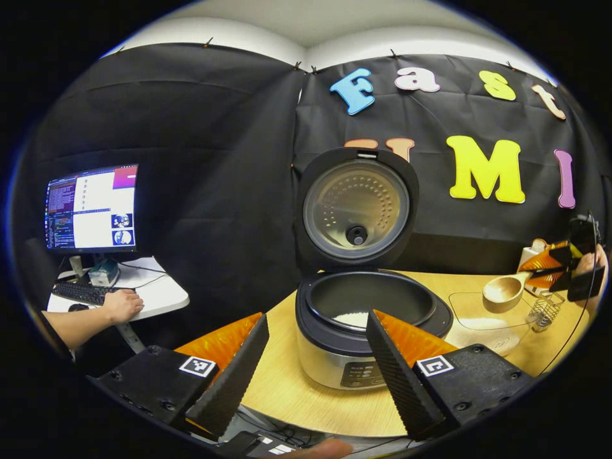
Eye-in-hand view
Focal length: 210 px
From the lens, the surface at 375,241 is about 36.4 cm away.
Between the surface at 264,167 and the surface at 473,273, the one lying at greater depth is the surface at 264,167.
The surface at 194,358 is at a depth of 6.4 cm.
From where the picture was taken, the surface at 189,258 is about 73.6 cm away.
The distance from the surface at 375,241 to the surface at 264,167 is 72.0 cm.
